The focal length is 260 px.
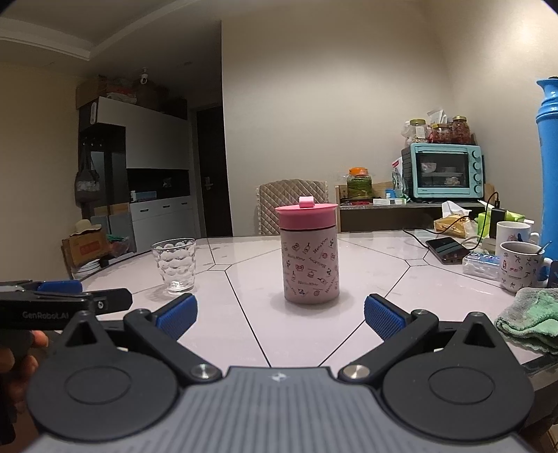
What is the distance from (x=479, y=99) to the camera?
946 mm

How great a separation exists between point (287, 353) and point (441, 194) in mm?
1283

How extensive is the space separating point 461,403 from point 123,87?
9.706 ft

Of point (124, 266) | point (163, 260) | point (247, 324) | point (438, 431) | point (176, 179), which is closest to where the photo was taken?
point (438, 431)

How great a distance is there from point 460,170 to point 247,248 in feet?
3.892

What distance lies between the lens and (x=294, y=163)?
159.7 centimetres

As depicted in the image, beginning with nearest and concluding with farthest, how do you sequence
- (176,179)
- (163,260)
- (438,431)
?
(438,431) < (163,260) < (176,179)

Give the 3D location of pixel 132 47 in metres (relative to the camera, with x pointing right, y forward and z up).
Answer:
(-1.314, 1.570, 1.668)

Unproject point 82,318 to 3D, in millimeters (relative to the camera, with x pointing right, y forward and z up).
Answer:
(-71, 70, -30)

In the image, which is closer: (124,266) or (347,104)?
(124,266)

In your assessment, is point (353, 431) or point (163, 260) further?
point (163, 260)

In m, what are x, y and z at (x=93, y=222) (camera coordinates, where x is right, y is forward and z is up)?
(-1.974, 2.224, 0.133)

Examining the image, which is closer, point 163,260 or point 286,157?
point 163,260

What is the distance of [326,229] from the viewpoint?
34.6 centimetres

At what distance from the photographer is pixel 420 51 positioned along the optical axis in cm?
122.2

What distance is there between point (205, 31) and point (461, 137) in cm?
207.2

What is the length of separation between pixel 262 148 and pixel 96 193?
170.0 centimetres

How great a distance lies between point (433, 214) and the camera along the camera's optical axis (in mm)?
1194

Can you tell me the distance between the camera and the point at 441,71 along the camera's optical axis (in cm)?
121.8

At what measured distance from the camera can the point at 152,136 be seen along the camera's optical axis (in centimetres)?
249.4

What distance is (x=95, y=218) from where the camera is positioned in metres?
2.244

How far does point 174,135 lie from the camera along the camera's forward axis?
2.886 m

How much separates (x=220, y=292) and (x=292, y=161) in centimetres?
130.5
